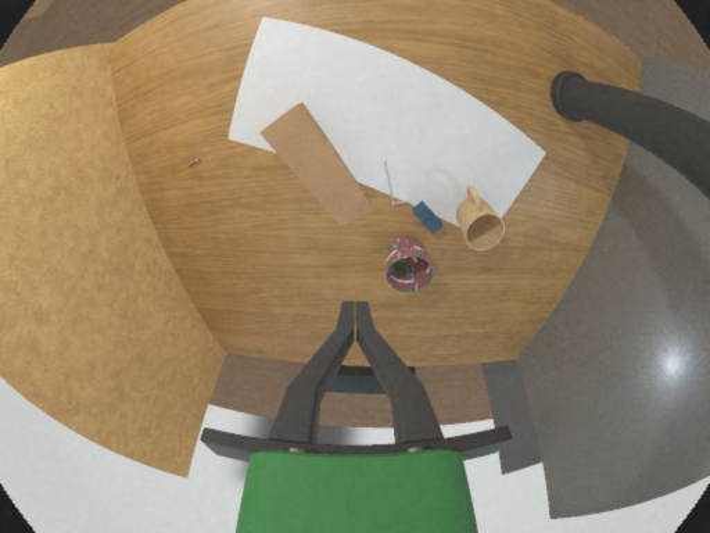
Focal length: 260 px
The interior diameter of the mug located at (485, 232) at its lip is 6.6 centimeters.
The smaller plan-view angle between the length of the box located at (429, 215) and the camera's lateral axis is 43°.
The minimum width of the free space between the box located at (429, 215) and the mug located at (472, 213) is 2.8 centimeters.
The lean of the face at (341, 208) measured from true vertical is 80°.
